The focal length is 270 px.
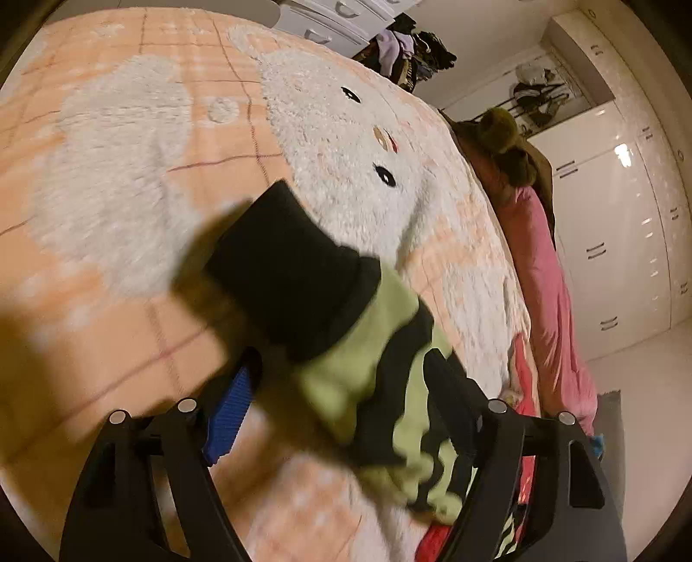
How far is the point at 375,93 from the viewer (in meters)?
0.32

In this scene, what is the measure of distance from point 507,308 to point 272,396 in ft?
1.60

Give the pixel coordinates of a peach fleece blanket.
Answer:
[129, 151]

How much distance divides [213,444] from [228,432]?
1.2 cm

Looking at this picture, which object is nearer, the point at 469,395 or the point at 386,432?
the point at 469,395

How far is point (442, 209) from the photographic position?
326 mm

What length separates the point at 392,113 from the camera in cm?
33.1

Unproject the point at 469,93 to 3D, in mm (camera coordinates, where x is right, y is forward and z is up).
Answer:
(1446, 2194, 2195)

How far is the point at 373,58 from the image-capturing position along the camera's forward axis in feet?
3.08

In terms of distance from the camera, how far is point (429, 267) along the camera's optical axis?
248 millimetres

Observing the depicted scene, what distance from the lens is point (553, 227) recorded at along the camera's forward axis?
0.77 metres

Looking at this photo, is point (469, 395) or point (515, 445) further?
point (469, 395)

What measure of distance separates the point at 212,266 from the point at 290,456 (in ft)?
0.31

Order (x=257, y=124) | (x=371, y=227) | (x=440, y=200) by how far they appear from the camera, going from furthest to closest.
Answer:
1. (x=440, y=200)
2. (x=371, y=227)
3. (x=257, y=124)

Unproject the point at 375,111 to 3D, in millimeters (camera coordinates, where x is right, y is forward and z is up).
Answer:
(41, 287, 222)

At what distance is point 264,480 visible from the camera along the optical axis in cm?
9.3

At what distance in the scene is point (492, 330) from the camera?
34.6 centimetres

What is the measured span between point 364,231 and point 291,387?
12.1 cm
